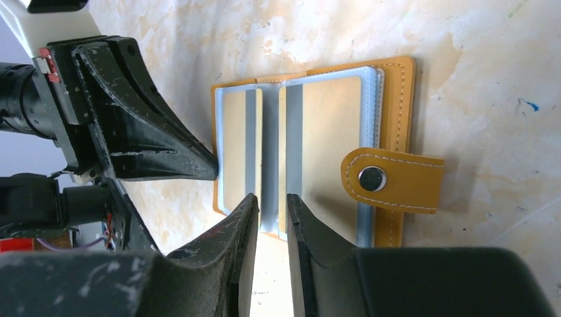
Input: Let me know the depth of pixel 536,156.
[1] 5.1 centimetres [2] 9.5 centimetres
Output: [2]
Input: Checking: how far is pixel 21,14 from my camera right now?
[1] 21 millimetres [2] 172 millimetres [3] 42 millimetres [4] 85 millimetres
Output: [2]
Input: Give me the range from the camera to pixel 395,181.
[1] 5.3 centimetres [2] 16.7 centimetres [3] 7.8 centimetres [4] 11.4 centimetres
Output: [4]
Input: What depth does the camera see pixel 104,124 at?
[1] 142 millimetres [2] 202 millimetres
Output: [2]
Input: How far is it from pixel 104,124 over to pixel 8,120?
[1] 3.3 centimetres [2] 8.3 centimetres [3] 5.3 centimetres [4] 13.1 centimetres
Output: [2]
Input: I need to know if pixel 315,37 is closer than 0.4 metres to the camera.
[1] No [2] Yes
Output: [2]
